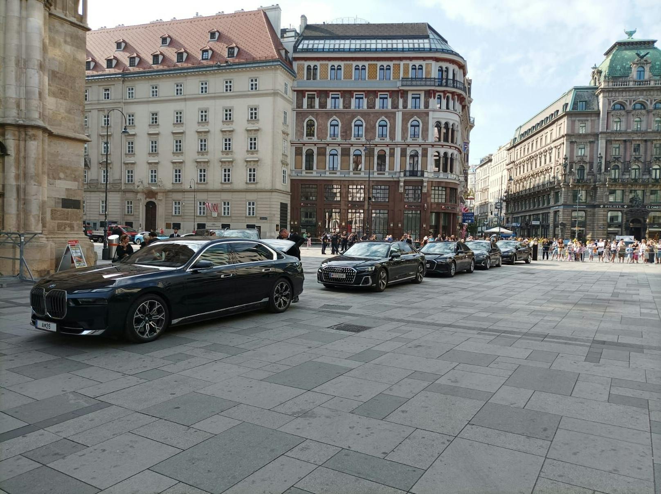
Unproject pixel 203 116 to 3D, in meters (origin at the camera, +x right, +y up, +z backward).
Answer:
(-13.91, 14.22, -52.78)

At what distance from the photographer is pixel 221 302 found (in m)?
8.46

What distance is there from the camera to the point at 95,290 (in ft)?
21.9

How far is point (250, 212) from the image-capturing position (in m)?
51.9

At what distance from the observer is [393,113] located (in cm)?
5419

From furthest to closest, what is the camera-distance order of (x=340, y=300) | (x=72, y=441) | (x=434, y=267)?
1. (x=434, y=267)
2. (x=340, y=300)
3. (x=72, y=441)

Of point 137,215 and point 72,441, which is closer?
point 72,441

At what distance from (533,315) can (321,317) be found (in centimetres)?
475

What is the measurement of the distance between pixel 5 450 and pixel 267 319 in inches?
230

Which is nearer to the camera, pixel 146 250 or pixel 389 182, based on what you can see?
pixel 146 250

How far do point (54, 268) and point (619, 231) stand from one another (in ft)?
273

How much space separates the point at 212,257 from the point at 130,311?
1.94 m

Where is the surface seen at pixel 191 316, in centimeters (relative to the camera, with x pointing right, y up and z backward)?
(-229, -114, -794)

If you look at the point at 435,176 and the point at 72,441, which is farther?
the point at 435,176

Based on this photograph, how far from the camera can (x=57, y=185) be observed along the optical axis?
15.3 m

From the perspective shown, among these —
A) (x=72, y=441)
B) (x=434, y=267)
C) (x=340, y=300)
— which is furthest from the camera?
(x=434, y=267)

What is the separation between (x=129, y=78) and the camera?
54.5 m

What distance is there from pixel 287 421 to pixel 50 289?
14.7ft

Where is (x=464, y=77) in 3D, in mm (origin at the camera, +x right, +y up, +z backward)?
(16168, 20450, -58188)

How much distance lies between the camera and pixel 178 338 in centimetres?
757

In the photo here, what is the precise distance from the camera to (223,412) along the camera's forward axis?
4.55 metres

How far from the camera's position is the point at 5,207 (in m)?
13.9

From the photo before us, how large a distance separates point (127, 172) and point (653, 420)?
58067mm
